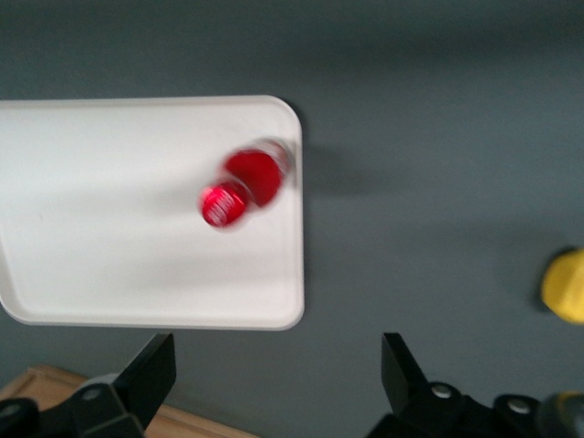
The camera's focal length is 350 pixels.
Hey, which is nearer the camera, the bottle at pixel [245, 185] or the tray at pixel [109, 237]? the bottle
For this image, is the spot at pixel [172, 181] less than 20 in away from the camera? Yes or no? yes
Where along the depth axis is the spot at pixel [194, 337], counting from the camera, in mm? 450 mm
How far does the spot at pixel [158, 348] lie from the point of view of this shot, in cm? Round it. 12 cm
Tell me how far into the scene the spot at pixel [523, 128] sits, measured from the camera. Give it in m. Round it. 0.36 m
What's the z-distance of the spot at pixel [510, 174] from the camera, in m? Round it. 0.37 m
